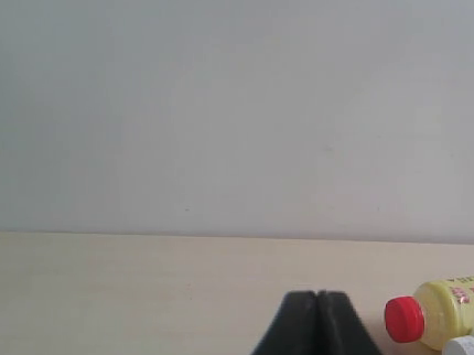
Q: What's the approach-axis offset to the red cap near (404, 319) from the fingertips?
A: 31.7 centimetres ahead.
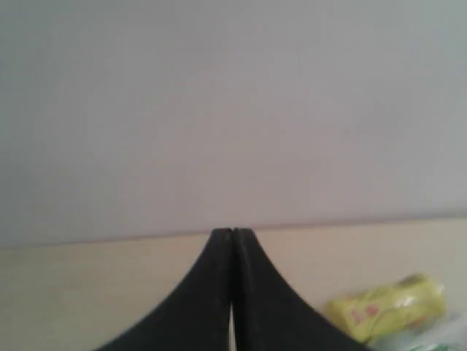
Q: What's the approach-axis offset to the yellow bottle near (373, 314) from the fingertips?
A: 26.3 centimetres ahead.
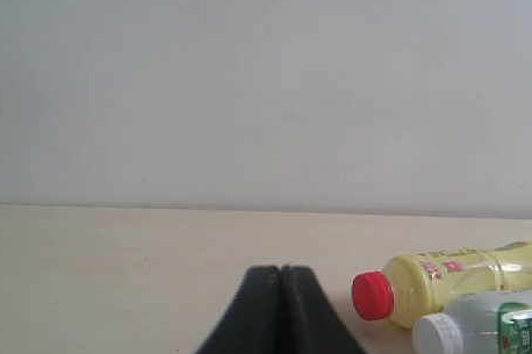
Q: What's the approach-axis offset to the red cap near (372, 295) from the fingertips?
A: 31.7 centimetres ahead.
